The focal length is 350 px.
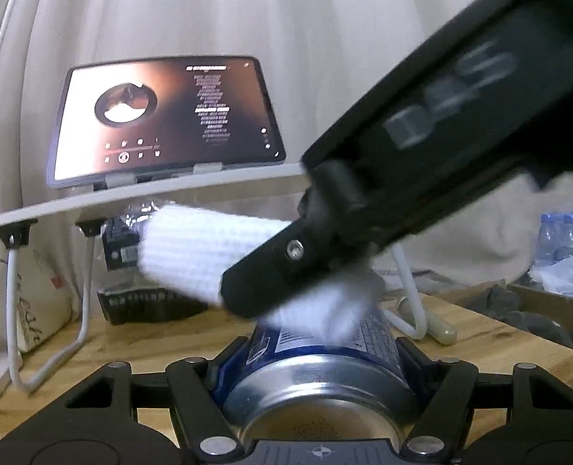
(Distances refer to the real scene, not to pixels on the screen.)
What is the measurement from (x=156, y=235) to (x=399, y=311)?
16.04 inches

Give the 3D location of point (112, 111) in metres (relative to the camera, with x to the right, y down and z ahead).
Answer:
(-0.185, -0.129, 0.325)

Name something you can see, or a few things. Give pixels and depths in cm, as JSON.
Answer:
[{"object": "blue can", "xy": [322, 364], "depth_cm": 8.9}, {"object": "cloth", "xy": [199, 251], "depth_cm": 11.4}]

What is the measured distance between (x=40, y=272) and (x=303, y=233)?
71.5cm

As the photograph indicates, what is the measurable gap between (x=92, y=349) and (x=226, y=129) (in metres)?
0.389

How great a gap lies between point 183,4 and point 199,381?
2.625 feet

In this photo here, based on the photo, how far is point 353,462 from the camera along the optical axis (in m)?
0.052

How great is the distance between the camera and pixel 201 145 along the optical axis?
0.337 m

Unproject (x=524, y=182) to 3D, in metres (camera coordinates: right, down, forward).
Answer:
(0.585, -0.137, 0.730)

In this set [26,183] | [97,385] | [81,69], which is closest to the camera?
[97,385]

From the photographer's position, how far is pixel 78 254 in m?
0.659

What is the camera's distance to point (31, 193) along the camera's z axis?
0.601 metres

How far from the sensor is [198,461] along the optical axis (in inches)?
2.19

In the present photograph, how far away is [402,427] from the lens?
8.4cm

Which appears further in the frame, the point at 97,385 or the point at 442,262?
the point at 442,262

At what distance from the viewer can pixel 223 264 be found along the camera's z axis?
0.359 feet

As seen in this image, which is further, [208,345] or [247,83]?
[208,345]

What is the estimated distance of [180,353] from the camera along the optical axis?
43.5cm
